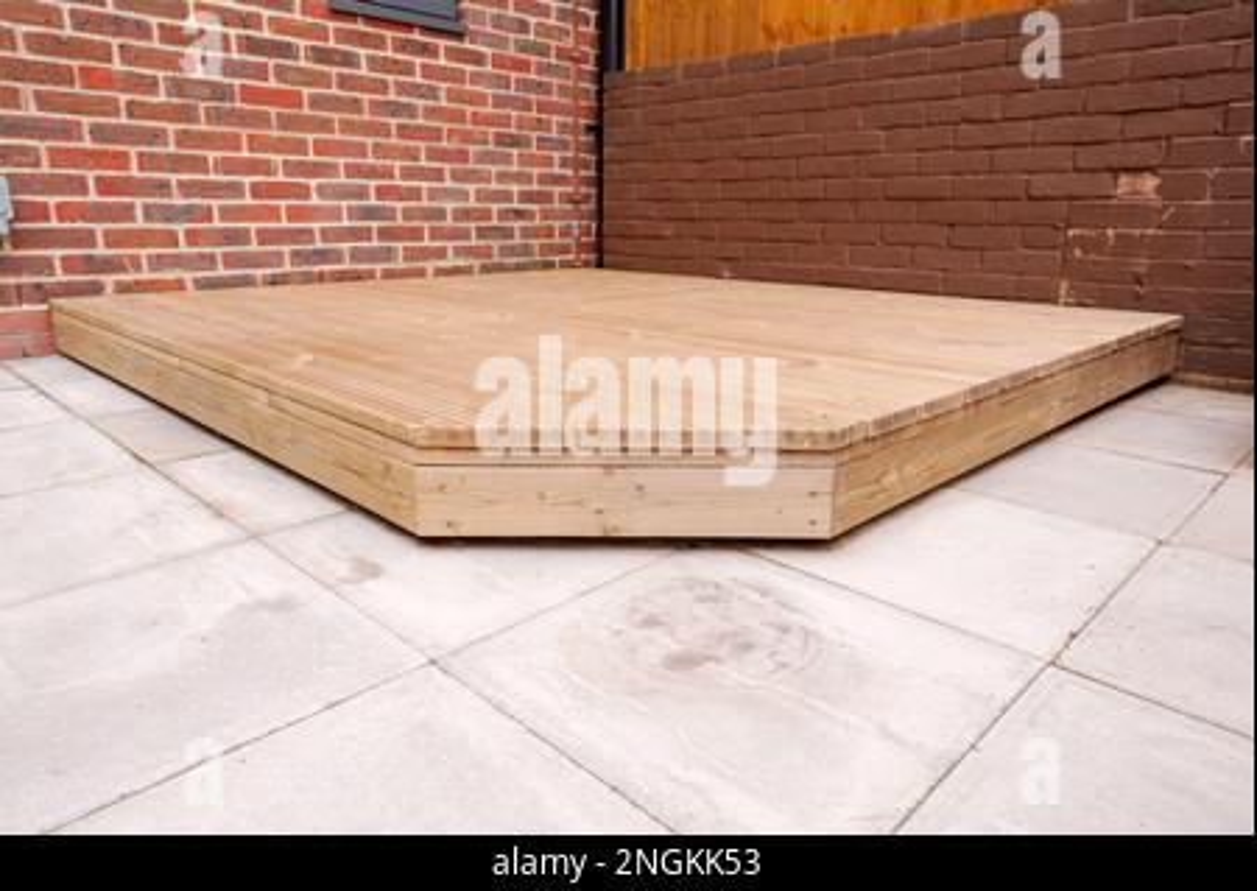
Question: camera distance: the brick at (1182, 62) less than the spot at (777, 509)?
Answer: No

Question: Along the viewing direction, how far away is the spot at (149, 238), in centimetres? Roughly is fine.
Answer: 261

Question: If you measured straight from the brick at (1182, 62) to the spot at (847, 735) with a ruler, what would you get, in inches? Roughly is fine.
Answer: 74

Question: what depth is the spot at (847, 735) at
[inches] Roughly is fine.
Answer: 41

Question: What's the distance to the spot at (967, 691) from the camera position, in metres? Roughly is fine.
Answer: 1.11

